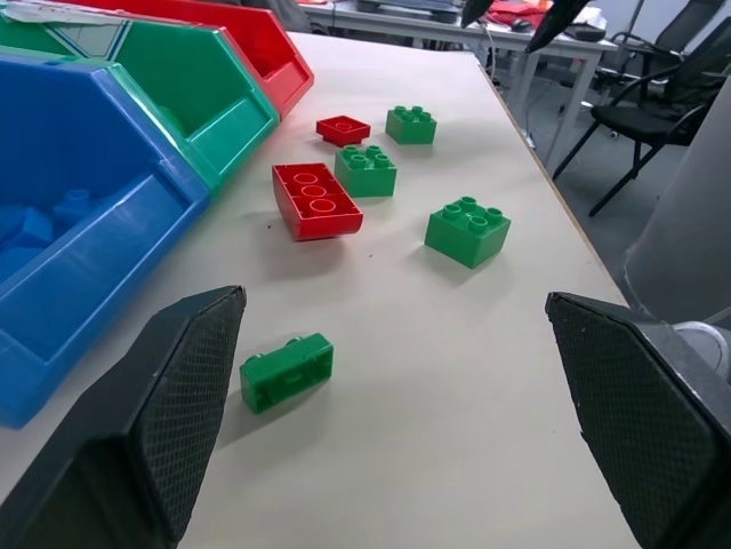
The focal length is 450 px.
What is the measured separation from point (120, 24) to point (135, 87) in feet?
0.415

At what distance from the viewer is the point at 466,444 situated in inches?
5.83

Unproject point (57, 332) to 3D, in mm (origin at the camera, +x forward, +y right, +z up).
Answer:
(123, -85, -16)

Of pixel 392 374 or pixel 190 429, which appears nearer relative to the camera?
pixel 190 429

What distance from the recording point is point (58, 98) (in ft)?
0.584

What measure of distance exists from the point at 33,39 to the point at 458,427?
32.2 centimetres

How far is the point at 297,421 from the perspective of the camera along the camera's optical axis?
151 millimetres

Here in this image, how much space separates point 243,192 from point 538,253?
0.176 meters

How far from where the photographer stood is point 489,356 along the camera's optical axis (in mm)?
184

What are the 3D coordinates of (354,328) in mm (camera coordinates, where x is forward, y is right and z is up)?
(189, -4, -22)

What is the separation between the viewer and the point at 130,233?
0.156m

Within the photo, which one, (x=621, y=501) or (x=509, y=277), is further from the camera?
(x=509, y=277)

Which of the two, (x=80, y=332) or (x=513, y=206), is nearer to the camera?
(x=80, y=332)

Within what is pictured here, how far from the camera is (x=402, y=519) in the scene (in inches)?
4.96

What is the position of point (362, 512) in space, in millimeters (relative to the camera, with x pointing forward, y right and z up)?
(127, -1, -67)

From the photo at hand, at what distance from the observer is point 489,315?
0.677 ft

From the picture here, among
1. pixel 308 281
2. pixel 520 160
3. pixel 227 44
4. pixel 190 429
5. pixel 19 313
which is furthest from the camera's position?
pixel 520 160

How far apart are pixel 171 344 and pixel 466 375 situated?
129 millimetres

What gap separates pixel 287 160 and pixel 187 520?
0.910 ft

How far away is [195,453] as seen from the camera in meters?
0.073

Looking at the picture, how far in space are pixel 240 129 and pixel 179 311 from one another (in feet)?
0.664

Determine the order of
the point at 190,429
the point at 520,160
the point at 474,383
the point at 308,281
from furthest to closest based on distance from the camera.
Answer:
the point at 520,160
the point at 308,281
the point at 474,383
the point at 190,429

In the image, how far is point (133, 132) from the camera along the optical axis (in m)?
0.181
